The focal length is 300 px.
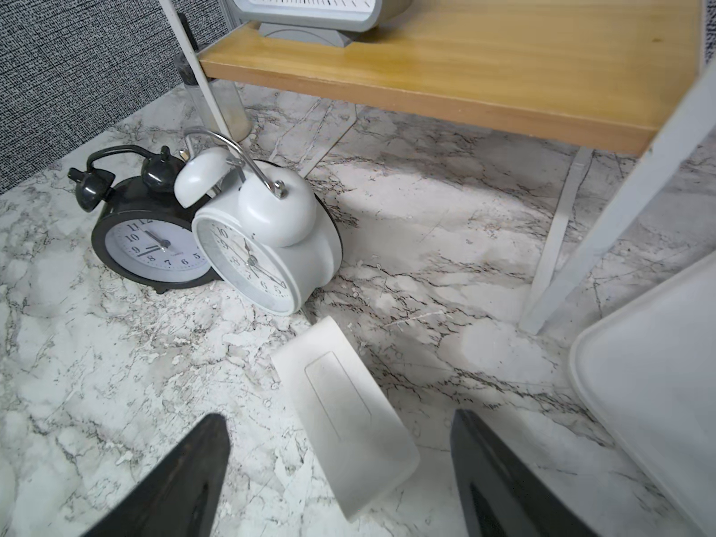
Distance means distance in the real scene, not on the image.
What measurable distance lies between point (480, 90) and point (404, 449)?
0.162m

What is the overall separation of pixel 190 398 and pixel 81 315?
0.178 meters

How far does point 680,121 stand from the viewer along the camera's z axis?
0.358 feet

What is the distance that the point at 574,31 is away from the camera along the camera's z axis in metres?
0.165

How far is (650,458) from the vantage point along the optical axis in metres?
0.193

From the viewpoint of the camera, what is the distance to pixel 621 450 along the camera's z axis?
198 mm

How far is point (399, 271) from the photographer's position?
291mm

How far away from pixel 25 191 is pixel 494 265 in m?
0.703

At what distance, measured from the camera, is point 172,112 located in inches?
21.54

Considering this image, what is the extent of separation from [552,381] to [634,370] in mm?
52

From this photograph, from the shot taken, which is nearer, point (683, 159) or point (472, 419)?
point (472, 419)

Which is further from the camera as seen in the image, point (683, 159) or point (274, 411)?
point (274, 411)

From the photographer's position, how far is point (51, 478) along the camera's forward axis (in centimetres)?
22.2

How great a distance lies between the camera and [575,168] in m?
0.334

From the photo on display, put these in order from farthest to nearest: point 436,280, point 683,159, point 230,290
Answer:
1. point 230,290
2. point 436,280
3. point 683,159

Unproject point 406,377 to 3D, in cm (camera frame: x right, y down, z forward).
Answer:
(3.6, 7.8, 23.6)

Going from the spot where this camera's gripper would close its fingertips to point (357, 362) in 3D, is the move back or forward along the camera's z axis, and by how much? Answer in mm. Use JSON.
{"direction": "forward", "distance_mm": 65}

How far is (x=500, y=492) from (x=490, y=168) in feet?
1.119

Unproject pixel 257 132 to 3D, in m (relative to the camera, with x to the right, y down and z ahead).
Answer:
(-0.163, -0.204, 0.469)

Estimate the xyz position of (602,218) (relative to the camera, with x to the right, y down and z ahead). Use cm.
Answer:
(11.3, -2.2, 14.6)

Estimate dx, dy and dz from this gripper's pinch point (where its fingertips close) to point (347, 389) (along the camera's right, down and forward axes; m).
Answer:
(0.000, 0.009, 0.058)

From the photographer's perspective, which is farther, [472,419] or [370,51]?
[370,51]

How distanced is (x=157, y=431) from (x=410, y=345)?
213mm

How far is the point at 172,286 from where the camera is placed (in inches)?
11.93

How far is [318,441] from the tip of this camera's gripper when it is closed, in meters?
0.055

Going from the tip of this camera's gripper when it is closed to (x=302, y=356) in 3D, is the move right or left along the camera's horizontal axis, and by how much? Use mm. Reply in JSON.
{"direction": "left", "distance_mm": 26}

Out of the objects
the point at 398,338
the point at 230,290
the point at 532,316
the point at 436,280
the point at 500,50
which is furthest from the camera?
the point at 230,290
